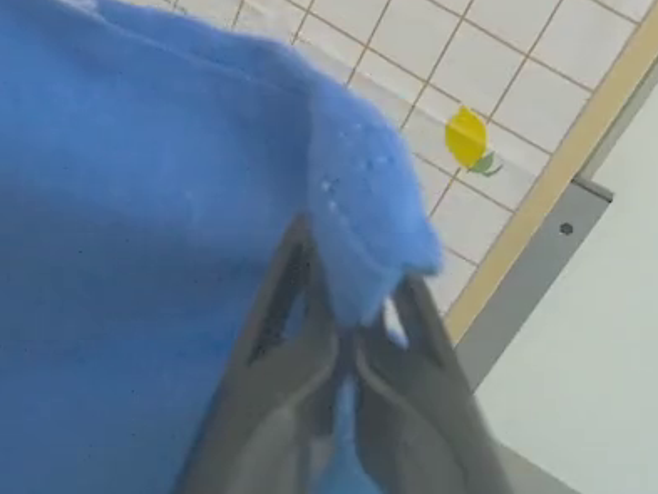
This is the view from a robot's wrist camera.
[request] Which of the spot at (22,138) and the spot at (538,250) is the camera farther from?
[reply] the spot at (538,250)
[request] Can you tell how far the spot at (524,401) is from the camera?
[reply] 86.1 centimeters
[request] What's the distance from my viewpoint to the spot at (111,310)?
[reply] 13.7 centimeters
[request] Along the optical axis, what's the offset from the spot at (104,200) to the spot at (295,24)?
[reply] 45.9 centimeters
[request] The spot at (632,407) is less than 50 centimeters from camera, true?
[reply] nope
[request] How far is the spot at (524,401) to the spot at (22,138)?
[reply] 78.7 centimeters
